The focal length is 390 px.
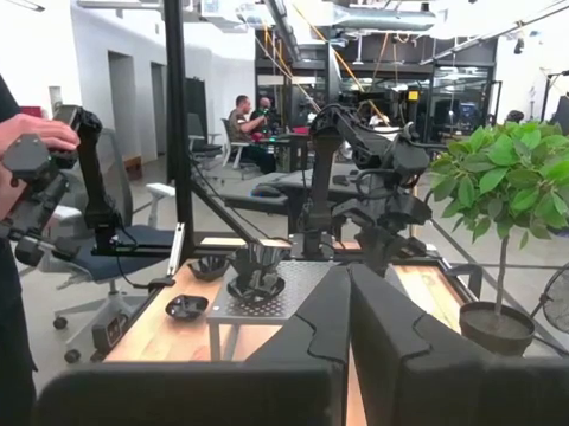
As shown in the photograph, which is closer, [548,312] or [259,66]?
[548,312]

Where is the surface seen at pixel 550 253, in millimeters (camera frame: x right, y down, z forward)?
(2392, 367, 3262)

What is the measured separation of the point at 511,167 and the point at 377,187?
223mm

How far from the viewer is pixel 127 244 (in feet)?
3.852

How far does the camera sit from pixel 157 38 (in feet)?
20.920

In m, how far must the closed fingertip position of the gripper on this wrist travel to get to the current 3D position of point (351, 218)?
0.530

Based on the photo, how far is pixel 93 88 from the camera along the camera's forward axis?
5.411 m

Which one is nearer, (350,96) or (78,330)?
(350,96)

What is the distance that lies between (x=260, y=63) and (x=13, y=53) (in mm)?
2952

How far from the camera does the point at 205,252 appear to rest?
3.638ft

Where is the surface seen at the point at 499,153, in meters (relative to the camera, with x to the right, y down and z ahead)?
(0.287, -0.080, 0.490)

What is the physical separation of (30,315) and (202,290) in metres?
1.995

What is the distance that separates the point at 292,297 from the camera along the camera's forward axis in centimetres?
61.3

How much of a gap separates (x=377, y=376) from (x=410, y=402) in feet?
0.058

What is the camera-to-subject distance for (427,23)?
5.258 m

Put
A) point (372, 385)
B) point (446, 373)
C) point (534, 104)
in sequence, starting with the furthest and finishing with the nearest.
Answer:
1. point (534, 104)
2. point (372, 385)
3. point (446, 373)

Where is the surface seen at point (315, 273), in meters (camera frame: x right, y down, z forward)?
(0.058, 0.111, 0.696)

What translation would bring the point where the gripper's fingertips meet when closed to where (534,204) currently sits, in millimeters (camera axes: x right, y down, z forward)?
(299, -31, 356)

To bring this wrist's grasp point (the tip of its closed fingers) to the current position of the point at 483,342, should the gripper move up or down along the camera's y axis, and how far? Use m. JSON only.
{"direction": "down", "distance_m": 0.188}

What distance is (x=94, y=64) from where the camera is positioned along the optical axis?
539.0cm

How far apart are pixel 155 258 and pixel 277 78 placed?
5.024 metres

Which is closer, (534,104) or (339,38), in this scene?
(534,104)

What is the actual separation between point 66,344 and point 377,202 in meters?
2.058

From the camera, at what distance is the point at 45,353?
202.3cm

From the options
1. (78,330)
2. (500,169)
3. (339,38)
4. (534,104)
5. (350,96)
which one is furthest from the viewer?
(339,38)

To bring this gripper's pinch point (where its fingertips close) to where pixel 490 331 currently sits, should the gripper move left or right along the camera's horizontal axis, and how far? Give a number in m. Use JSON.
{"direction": "right", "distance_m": 0.309}

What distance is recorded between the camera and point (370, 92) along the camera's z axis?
1.605m
